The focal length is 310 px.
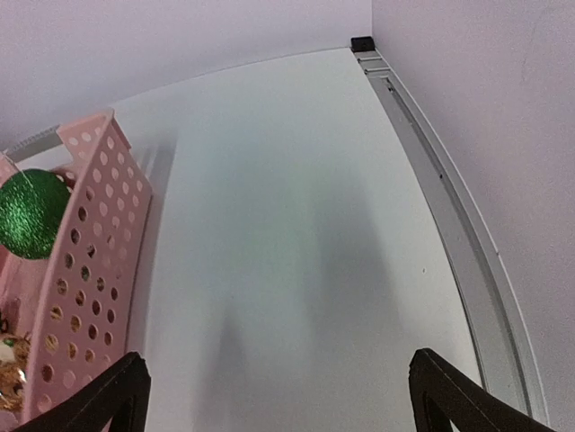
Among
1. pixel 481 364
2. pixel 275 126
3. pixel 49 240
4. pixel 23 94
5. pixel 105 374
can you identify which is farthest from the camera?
pixel 23 94

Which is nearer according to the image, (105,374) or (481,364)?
(105,374)

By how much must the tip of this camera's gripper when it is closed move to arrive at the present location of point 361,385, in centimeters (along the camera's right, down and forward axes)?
(4.5, 4.2, 5.8)

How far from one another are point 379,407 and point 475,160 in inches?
6.95

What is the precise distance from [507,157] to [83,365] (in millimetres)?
273

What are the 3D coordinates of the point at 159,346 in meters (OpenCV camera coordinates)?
(-0.080, 0.085, 0.181)

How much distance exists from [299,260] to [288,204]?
0.154 ft

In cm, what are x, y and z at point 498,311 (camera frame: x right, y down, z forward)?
(14.4, 6.3, 16.5)

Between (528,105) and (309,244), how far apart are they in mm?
163

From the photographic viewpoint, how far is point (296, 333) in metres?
0.17

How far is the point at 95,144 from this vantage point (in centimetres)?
17.2

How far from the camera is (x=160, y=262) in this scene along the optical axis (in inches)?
8.62

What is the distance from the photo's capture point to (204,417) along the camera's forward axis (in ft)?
0.50

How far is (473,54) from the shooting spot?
0.520 ft

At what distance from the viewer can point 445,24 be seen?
0.18m

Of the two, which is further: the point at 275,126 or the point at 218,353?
the point at 275,126

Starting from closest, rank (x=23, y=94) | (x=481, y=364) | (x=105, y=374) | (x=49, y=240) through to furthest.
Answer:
(x=105, y=374) < (x=481, y=364) < (x=49, y=240) < (x=23, y=94)

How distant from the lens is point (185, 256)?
0.22 meters

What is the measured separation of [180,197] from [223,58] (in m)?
0.23

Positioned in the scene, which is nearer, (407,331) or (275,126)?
(407,331)

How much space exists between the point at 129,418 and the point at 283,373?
4.02 inches

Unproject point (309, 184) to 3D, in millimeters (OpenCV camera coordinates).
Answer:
(22, -25, 238)

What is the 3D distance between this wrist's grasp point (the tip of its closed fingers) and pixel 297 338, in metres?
0.08

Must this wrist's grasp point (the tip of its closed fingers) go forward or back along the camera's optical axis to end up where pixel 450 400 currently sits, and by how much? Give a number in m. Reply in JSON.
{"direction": "back", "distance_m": 0.027}

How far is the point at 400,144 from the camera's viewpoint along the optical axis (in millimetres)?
250

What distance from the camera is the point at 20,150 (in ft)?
1.29

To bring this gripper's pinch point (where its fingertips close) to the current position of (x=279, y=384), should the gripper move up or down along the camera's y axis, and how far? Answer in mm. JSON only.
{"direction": "down", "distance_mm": 44}
